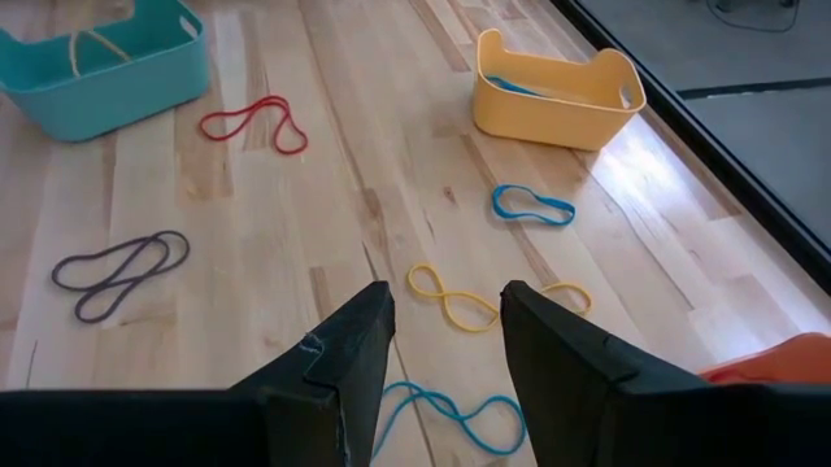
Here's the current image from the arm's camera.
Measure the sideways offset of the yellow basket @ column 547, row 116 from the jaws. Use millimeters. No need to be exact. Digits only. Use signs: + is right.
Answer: 108
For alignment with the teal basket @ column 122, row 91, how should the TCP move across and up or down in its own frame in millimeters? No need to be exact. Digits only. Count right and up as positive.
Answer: -245, 42
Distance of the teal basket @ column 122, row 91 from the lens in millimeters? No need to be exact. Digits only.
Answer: 336
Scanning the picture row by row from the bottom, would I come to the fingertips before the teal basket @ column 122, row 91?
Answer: yes
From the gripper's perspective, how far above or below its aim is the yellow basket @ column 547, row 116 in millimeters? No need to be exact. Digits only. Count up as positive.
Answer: 18
